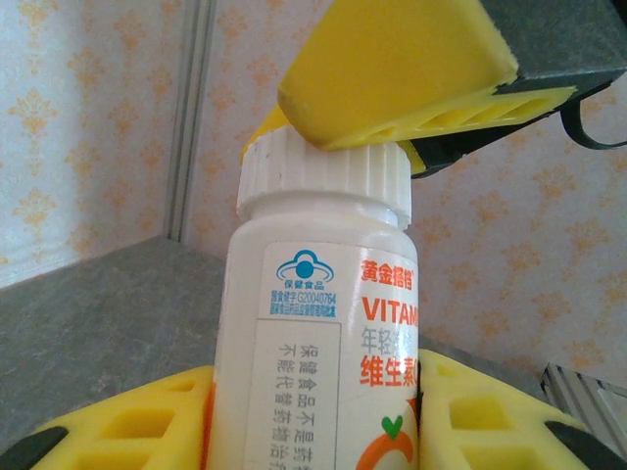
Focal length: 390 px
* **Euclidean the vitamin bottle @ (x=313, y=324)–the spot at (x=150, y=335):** 46.5 centimeters.
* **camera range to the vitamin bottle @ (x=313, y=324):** 6.5 centimeters.
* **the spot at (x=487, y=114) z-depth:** 8.2 centimeters.
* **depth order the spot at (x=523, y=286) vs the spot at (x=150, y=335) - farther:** The spot at (x=523, y=286).
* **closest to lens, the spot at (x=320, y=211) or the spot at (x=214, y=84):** The spot at (x=320, y=211).
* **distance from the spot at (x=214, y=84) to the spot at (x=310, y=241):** 70.4 centimeters.
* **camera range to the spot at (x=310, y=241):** 6.9 centimeters.
